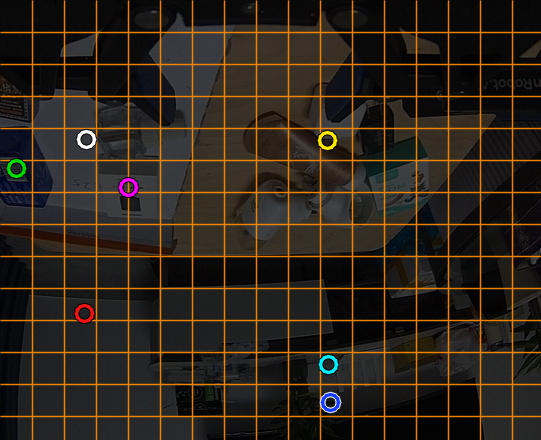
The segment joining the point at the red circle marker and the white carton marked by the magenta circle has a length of 1.482 m.
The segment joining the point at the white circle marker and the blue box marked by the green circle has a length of 0.076 m.
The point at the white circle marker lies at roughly 0.277 m from the camera.
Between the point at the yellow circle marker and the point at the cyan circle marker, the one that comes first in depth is the point at the yellow circle marker.
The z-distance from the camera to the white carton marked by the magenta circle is 0.305 m.
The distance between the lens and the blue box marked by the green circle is 0.247 m.
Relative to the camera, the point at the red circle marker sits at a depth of 1.455 m.
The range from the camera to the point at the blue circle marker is 1.223 m.
